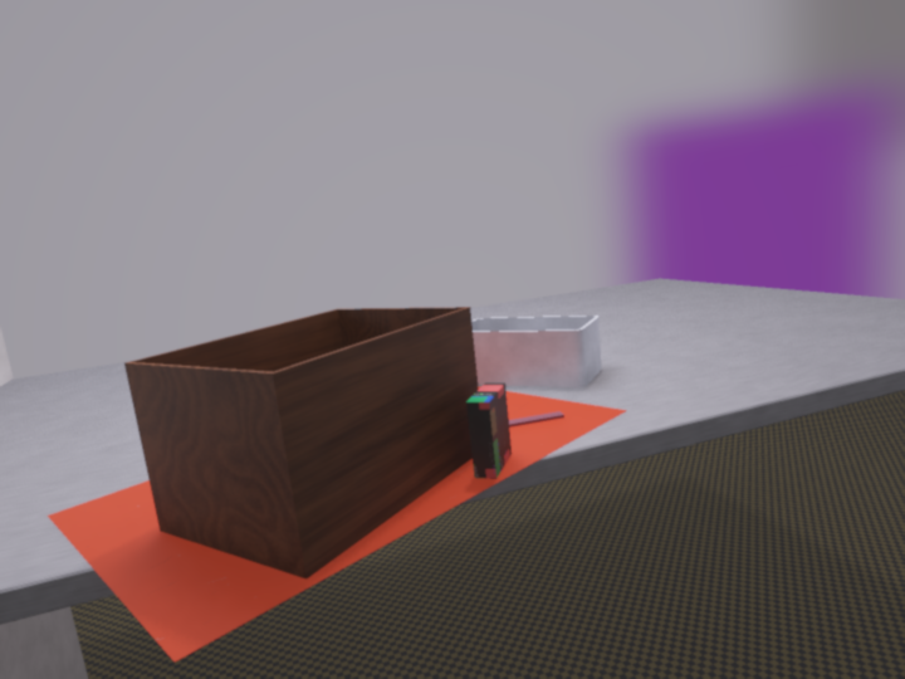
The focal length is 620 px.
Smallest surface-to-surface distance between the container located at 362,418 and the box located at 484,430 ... 1.3 cm
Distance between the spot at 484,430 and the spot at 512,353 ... 32.7 cm
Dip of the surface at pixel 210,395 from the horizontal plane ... 90 degrees
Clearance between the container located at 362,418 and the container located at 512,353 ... 22.6 cm
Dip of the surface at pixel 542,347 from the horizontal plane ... 90 degrees
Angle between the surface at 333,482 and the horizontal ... 90 degrees
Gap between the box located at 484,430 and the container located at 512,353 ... 25.0 cm
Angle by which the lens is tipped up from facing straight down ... 79 degrees
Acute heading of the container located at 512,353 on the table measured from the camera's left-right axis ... 26 degrees
